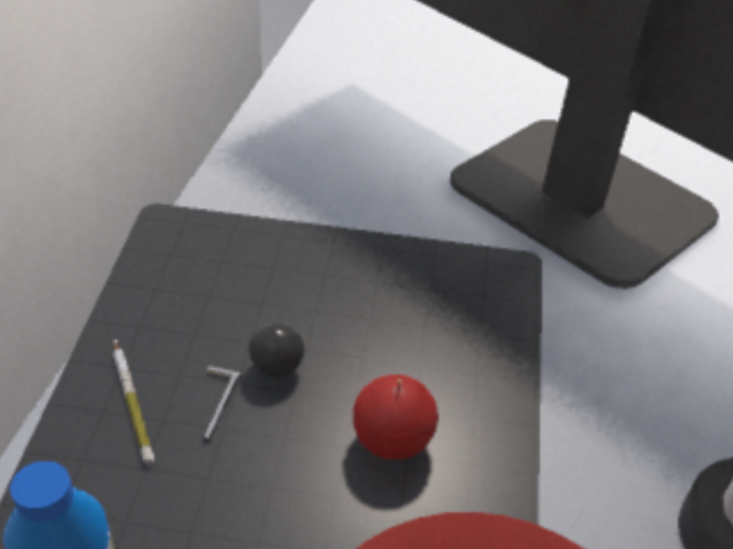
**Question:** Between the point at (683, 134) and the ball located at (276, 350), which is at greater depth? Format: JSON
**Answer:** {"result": "point at (683, 134)"}

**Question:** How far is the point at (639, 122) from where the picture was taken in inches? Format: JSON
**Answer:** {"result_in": 41.0}

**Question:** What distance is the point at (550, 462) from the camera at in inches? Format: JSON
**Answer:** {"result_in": 27.1}

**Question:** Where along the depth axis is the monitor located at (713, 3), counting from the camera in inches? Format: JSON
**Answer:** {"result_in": 29.5}

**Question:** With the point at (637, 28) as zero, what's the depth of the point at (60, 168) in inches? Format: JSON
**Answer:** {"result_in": 20.5}

